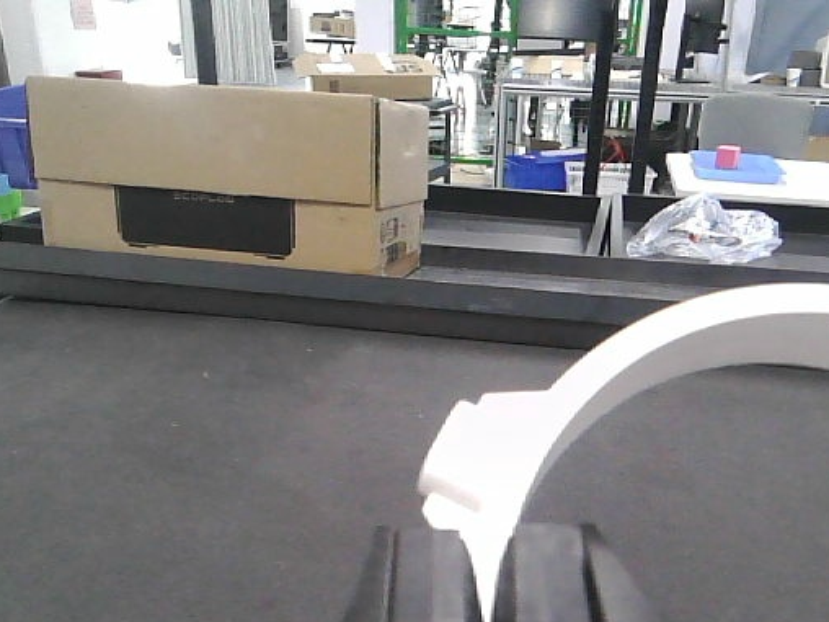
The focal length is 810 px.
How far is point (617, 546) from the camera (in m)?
0.661
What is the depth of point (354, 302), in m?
1.046
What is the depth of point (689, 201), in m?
1.747
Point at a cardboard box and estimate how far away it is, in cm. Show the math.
Pixel: (245, 175)
Endpoints: (35, 159), (426, 189)
Size in pixels = √((426 - 35)² + (189 - 159)²) = 392 px
Actual size ≈ 51.0 cm
Depth = focal length · actual size / size in pixels = 810 · 51.0 / 392 = 105.4 cm
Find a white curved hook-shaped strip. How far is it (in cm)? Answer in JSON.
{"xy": [495, 448], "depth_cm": 15.8}
